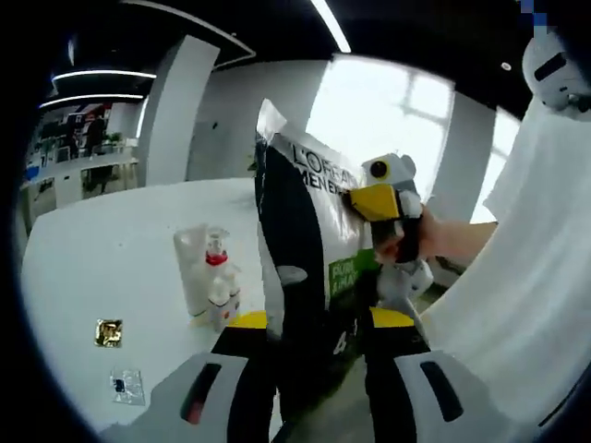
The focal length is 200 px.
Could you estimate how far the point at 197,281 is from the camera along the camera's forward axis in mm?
248

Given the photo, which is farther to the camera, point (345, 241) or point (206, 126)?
point (206, 126)

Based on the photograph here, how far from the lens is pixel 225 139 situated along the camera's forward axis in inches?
102.94

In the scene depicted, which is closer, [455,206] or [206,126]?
[455,206]

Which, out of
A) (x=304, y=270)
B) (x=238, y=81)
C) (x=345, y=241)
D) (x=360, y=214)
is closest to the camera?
(x=304, y=270)

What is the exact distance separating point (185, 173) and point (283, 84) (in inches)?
77.53

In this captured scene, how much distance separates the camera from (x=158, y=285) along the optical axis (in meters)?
0.311

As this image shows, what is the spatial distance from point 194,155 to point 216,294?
11.465 ft

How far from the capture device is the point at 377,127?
2048 millimetres

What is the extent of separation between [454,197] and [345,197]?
2437mm

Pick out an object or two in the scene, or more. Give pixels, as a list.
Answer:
- clear sachet (127, 386)
- gold sachet (109, 332)
- counter (138, 249)

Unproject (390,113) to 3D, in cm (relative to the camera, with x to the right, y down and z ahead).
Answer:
(90.6, -136.9, 195.0)

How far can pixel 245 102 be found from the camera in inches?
94.89

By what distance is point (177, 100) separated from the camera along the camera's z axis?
1.671 metres

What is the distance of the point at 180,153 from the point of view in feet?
7.168

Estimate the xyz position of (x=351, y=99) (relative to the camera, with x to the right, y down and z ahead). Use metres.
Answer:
(0.457, -1.613, 2.050)

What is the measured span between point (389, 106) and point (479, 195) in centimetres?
156.0

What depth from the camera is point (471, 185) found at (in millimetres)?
1765
